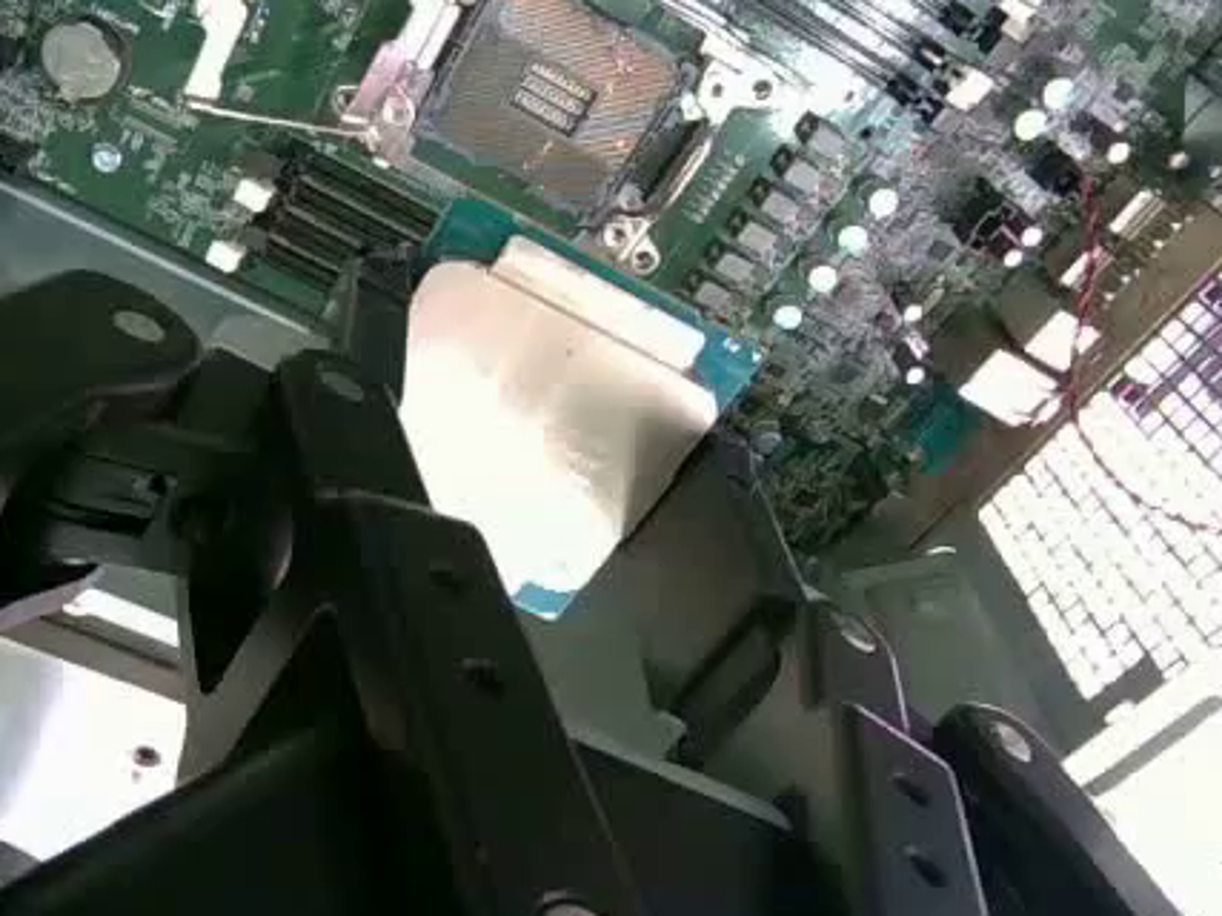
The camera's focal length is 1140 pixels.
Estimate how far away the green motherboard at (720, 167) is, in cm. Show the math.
Physical size: about 31.8 cm
Endpoints: (4, 167), (1180, 167)
Size in pixels = 1180 - 4 = 1176 px
Distance from the camera = focal length * physical size / size in pixels = 1140 * 31.8 / 1176 = 30.8 cm
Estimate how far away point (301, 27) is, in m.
0.292
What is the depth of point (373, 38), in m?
0.292
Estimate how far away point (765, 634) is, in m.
0.124
